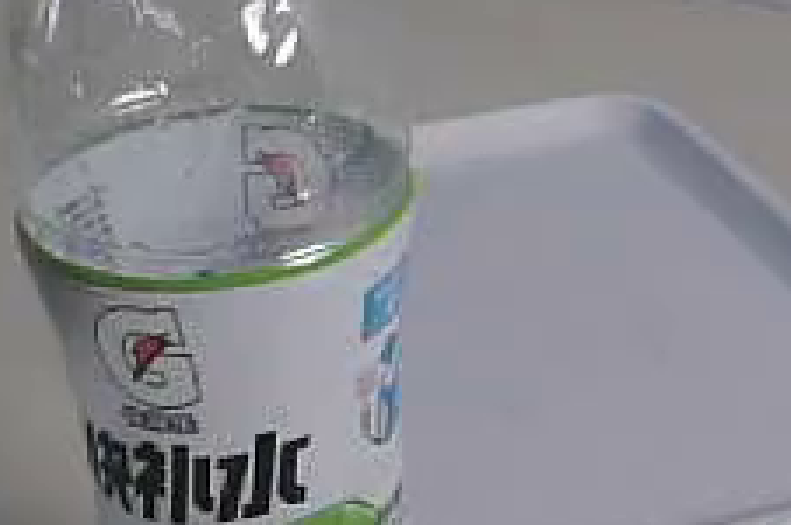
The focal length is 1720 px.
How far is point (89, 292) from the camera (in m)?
0.268
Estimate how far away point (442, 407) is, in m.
0.461
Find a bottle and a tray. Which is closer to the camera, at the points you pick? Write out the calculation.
Bottle: pixel (218, 383), depth: about 27.4 cm
Tray: pixel (691, 344), depth: about 48.4 cm
Depths: 27.4 < 48.4
Closer: bottle
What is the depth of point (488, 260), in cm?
52.4
